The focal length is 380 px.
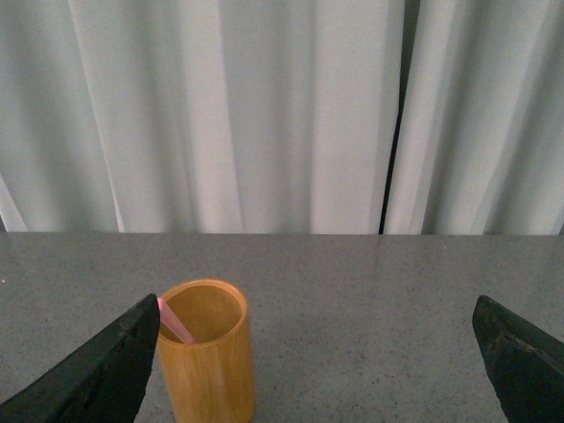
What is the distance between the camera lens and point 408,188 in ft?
2.004

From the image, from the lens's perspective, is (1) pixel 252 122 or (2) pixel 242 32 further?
(1) pixel 252 122

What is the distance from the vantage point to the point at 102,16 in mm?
481

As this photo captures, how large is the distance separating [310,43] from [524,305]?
0.452 metres

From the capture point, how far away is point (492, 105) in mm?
552

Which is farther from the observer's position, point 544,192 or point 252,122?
point 544,192

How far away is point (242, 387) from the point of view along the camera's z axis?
12.47 inches

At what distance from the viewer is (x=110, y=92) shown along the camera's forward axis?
52.8cm

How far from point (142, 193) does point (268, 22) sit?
1.070ft

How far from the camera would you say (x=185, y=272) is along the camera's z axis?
0.558m

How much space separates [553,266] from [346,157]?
0.355 metres

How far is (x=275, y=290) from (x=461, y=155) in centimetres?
36.2

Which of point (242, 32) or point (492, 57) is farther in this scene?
point (492, 57)

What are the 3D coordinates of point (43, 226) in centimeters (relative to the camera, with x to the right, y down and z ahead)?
(-41.9, 2.7, 66.0)

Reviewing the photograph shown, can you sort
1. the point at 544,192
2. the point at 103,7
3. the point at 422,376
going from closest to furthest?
the point at 422,376, the point at 103,7, the point at 544,192

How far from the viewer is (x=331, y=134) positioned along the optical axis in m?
0.565

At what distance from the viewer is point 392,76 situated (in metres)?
0.531

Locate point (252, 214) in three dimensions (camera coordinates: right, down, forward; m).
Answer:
(-0.049, 0.005, 0.640)

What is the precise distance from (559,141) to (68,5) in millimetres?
724

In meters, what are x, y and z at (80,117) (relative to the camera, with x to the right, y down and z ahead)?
(-0.312, -0.145, 0.586)

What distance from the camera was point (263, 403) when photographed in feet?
1.211

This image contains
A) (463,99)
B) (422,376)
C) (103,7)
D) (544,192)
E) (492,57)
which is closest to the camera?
(422,376)

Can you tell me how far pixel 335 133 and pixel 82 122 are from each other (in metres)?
0.388
